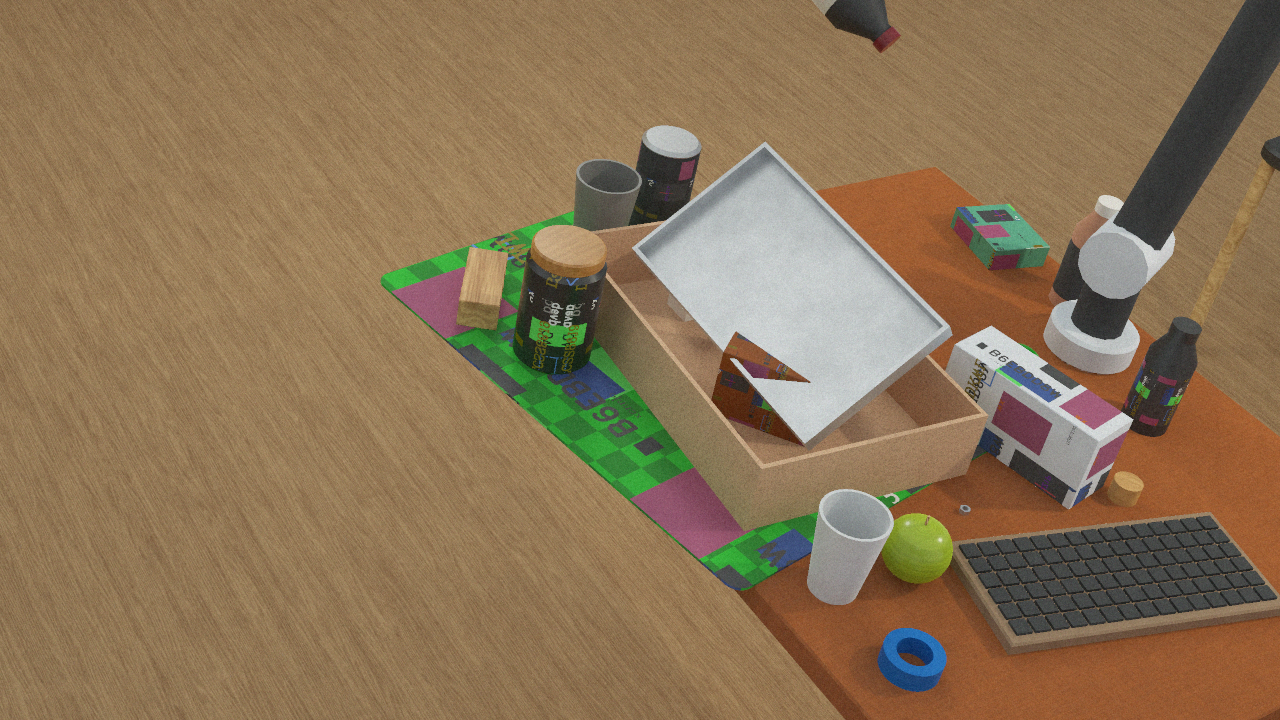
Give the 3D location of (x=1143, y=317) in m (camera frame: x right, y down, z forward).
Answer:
(1.009, -0.085, 3.278)

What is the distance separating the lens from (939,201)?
6.678ft

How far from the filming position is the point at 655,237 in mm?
1650

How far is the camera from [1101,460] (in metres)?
1.573

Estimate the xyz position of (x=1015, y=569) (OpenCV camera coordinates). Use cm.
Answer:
(34.0, 19.0, 148.1)

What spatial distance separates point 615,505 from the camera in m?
2.559

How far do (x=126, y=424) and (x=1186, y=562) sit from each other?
163.1cm

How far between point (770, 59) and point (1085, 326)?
2258 mm

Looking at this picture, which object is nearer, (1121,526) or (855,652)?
(855,652)

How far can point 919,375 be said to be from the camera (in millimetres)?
1633

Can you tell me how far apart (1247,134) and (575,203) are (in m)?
2.826

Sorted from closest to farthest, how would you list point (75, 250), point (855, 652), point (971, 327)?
point (855, 652) < point (971, 327) < point (75, 250)

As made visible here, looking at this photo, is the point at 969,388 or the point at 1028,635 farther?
the point at 969,388

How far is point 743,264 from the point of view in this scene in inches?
63.80

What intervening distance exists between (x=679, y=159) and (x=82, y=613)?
1063 millimetres

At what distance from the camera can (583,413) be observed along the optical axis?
1576 mm

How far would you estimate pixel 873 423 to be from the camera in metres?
1.638
